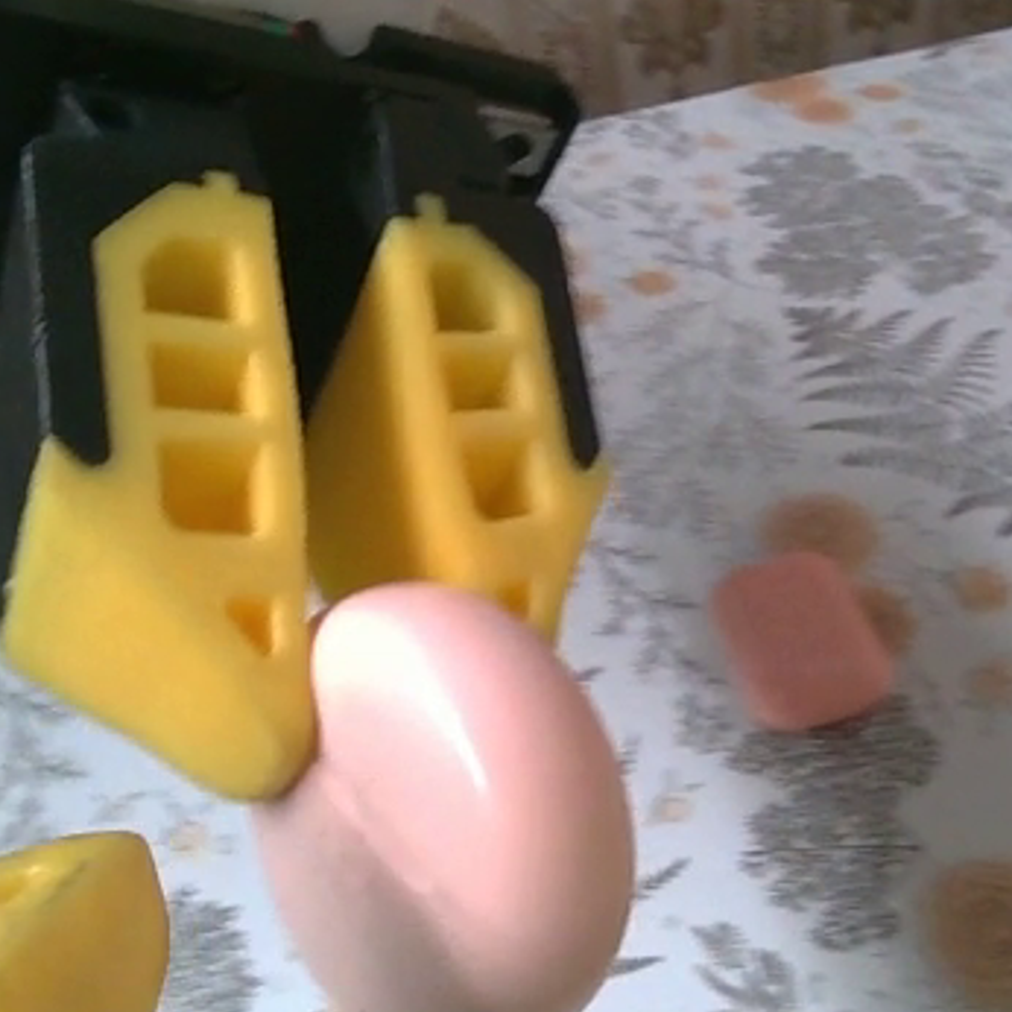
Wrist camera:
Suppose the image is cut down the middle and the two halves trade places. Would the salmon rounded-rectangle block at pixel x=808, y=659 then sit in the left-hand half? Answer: Yes
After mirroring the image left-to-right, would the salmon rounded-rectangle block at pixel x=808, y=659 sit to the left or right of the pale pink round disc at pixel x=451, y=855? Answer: Left
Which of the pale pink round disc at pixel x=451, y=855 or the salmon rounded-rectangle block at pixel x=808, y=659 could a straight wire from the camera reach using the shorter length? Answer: The pale pink round disc
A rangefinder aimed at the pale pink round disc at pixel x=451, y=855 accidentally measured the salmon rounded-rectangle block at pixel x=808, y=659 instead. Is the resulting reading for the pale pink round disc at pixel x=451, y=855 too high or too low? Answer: Too high
